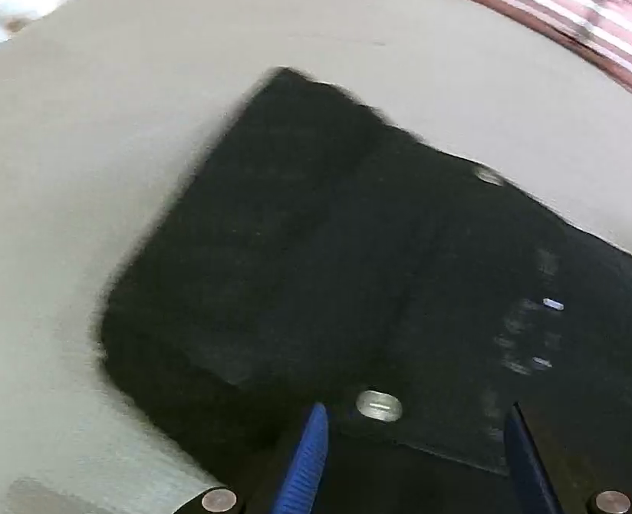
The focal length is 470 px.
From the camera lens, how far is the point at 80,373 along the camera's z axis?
16.4 centimetres

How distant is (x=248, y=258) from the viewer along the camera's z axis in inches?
5.85

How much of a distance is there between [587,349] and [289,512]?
0.160m

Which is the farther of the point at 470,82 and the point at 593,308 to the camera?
the point at 470,82

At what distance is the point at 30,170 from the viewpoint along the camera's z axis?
21.5 centimetres

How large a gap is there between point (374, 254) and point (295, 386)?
0.181ft

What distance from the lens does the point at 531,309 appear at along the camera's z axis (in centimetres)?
17.8

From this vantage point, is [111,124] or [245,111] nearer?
[245,111]

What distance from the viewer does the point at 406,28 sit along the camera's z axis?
0.354 m

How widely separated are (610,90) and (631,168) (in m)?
0.123

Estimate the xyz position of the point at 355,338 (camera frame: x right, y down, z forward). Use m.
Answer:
(0.013, 0.027, 0.155)

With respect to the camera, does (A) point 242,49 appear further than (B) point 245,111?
Yes

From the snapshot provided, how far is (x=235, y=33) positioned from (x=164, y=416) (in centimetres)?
26.6

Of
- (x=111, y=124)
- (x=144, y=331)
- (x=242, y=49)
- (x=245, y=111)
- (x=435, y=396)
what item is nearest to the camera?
(x=144, y=331)

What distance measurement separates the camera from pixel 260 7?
1.109 feet

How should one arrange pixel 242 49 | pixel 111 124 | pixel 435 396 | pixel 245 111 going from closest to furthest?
pixel 435 396
pixel 245 111
pixel 111 124
pixel 242 49

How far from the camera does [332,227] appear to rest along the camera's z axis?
0.535ft

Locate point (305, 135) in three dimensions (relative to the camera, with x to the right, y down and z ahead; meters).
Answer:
(-0.005, -0.046, 0.175)

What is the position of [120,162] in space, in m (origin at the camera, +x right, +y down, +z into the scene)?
(-0.103, -0.049, 0.226)

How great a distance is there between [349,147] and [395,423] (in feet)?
0.336

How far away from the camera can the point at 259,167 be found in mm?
164

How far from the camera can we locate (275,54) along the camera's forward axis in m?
0.299

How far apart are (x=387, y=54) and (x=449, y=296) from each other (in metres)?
0.225
